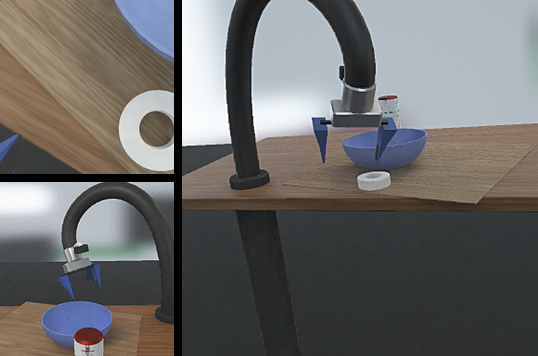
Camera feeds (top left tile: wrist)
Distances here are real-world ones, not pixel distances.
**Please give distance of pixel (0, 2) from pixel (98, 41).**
roughly 0.121 meters

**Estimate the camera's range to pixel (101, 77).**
About 0.217 meters.

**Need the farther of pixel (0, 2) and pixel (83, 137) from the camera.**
That would be pixel (0, 2).

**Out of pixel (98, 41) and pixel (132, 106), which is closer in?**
Pixel (132, 106) is closer to the camera.

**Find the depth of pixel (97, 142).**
It's 0.209 meters away.

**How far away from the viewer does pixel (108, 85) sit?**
0.214 meters or so.

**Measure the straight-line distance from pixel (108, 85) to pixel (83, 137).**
About 0.055 meters apart.

